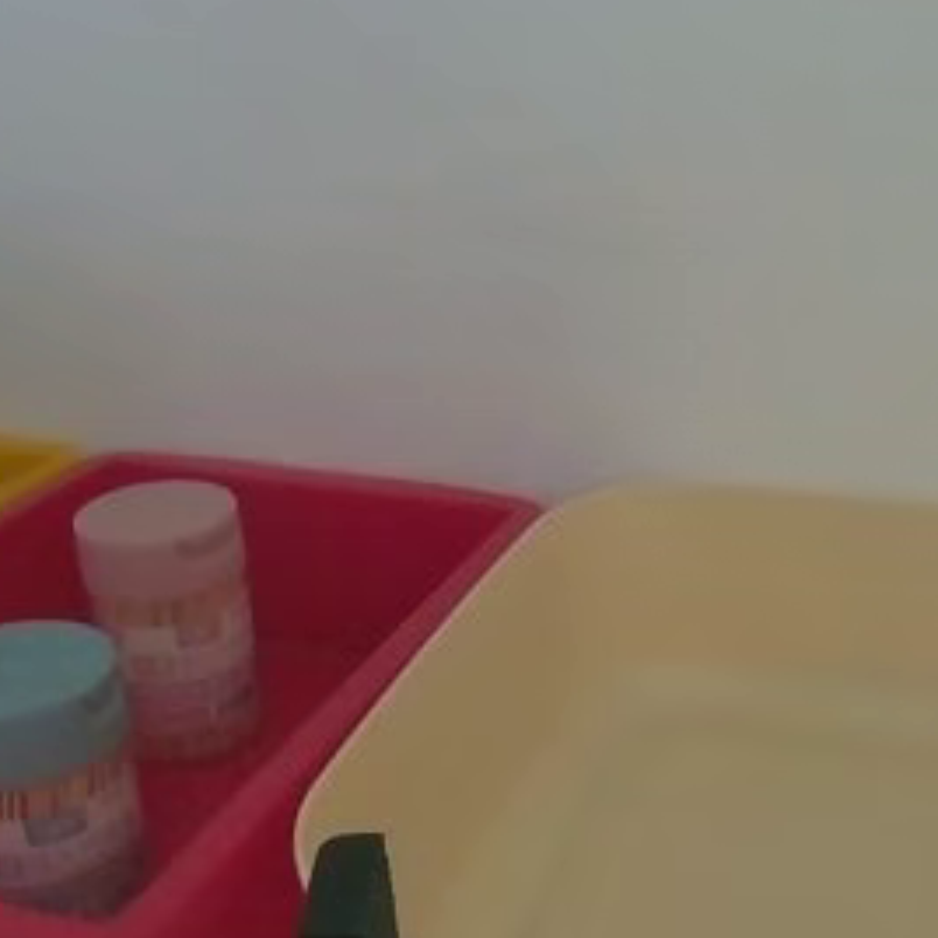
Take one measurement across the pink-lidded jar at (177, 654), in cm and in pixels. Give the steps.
Physical size ~ 8.8 cm
Opposite edges: (150, 486), (195, 759)
Size in pixels = sqrt((195 - 150)**2 + (759 - 486)**2) = 277 px
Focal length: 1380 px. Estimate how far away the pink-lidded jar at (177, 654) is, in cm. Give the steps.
Distance from the camera = focal length * physical size / size in pixels = 1380 * 8.8 / 277 = 43.8 cm
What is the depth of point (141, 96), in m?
0.469
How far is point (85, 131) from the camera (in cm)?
48.0
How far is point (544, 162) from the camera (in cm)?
44.2
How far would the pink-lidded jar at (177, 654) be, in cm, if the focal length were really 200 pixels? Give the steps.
Distance from the camera = focal length * physical size / size in pixels = 200 * 8.8 / 277 = 6.4 cm
